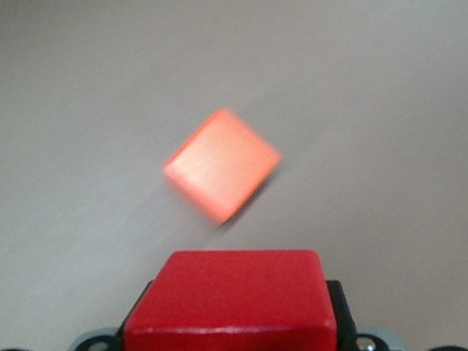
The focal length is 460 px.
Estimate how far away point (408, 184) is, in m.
0.356
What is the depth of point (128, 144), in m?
0.318
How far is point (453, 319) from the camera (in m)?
0.332
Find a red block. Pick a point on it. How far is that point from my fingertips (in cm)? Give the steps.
Where the fingertips would meet: at (243, 303), depth: about 16.4 cm
Red block: at (229, 329), depth: about 10.9 cm
Ahead = object depth - fingertip depth = 10.9 - 16.4 = -5.5 cm
Right of the fingertips: about 0.0 cm
Down from the fingertips: about -1.5 cm
Straight-line distance = sqrt(ahead^2 + right^2 + down^2) = sqrt((-5.5)^2 + 0.0^2 + (-1.5)^2) = 5.7 cm
